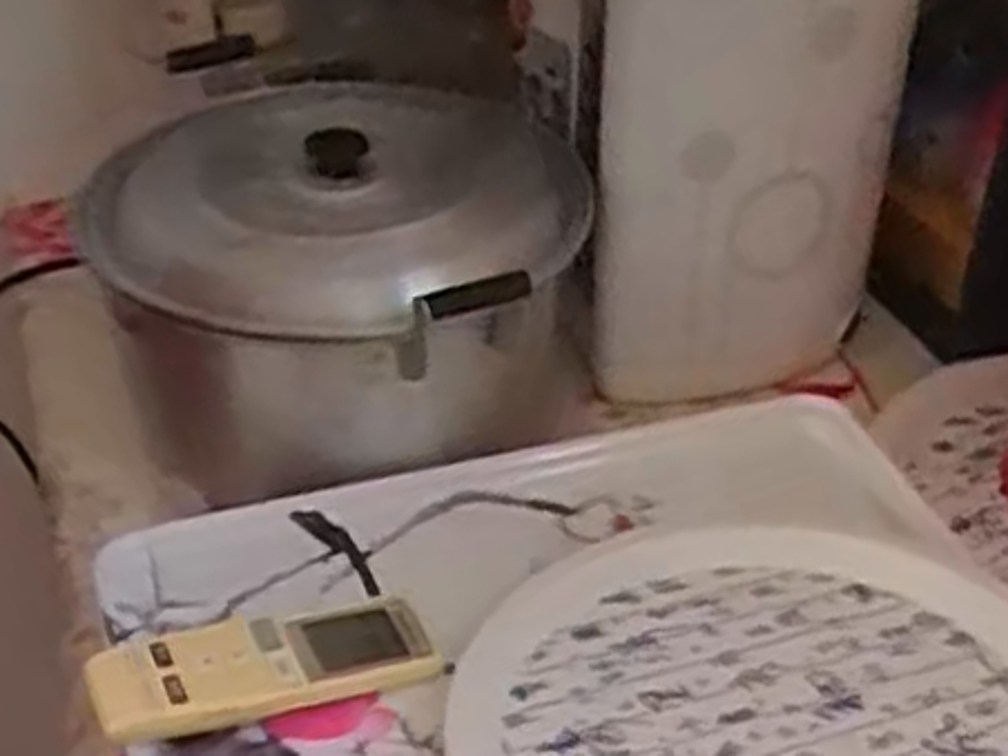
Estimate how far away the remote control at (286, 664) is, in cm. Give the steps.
Edge pixels: (90, 705), (427, 632)
Actual size across the view ~ 15.8 cm
Apparent size = sqrt((427 - 90)**2 + (705 - 632)**2) = 345 px
Focal length ~ 1490 px
Distance from the camera = focal length * actual size / apparent size = 1490 * 15.8 / 345 = 68.2 cm
